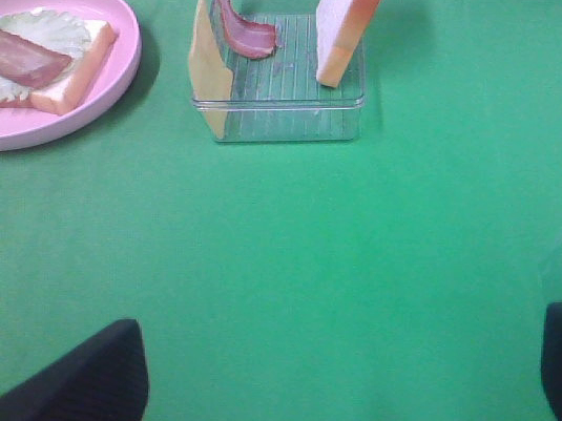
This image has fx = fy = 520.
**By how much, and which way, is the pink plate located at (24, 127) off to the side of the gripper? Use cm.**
25cm to the left

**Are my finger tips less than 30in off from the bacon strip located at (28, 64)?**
yes

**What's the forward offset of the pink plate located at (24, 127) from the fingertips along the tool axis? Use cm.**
34cm

